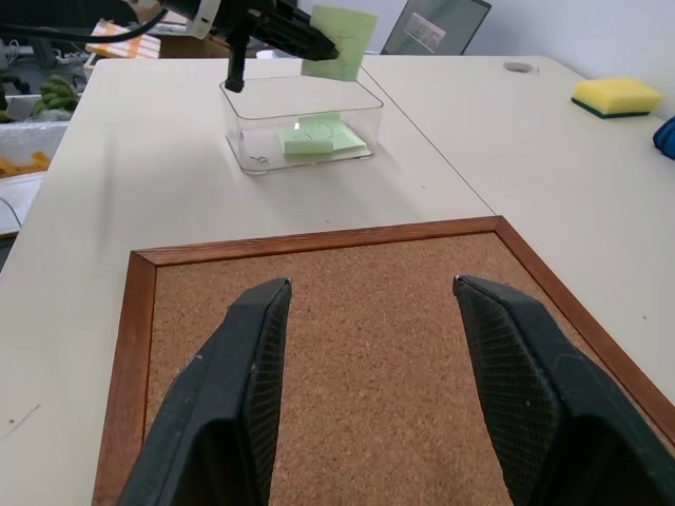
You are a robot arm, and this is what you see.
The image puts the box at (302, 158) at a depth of 40.1 cm.
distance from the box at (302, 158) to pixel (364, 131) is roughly 7.1 cm
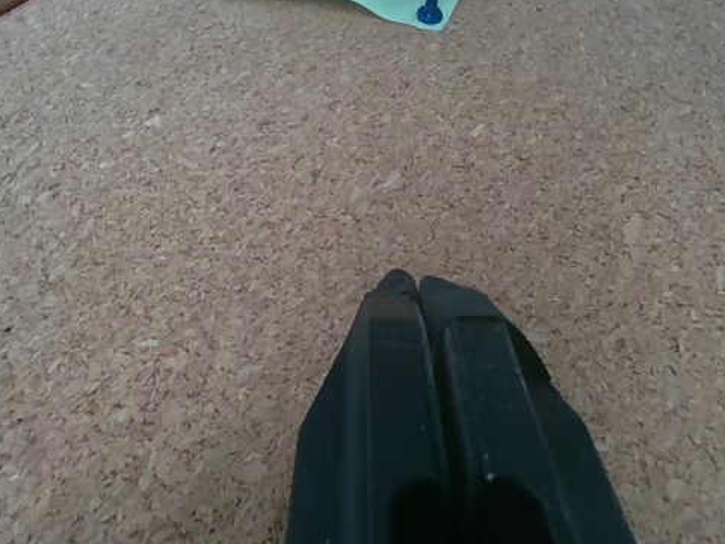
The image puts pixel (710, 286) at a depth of 10.7 cm.
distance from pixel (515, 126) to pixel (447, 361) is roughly 7.9 cm
